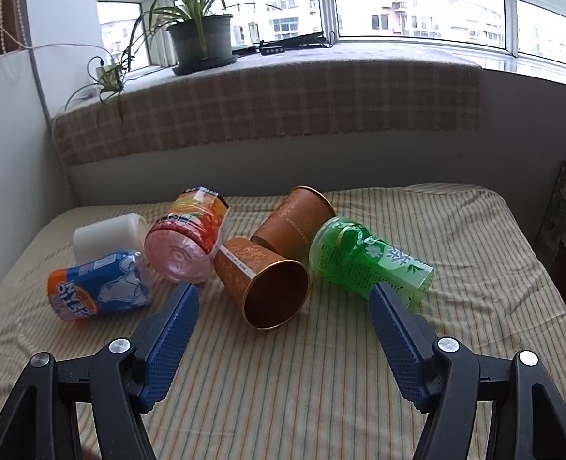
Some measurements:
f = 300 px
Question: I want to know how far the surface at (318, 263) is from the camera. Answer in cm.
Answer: Maybe 28.6 cm.

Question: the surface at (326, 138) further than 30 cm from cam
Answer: Yes

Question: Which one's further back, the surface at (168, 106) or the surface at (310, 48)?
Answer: the surface at (310, 48)

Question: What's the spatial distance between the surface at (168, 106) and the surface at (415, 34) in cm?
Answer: Straight line: 107.9 cm.

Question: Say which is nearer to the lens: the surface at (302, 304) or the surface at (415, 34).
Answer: The nearer one is the surface at (302, 304).

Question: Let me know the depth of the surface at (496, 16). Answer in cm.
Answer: 81.7 cm or so.

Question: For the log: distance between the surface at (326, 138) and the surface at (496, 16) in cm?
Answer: About 122.5 cm apart.

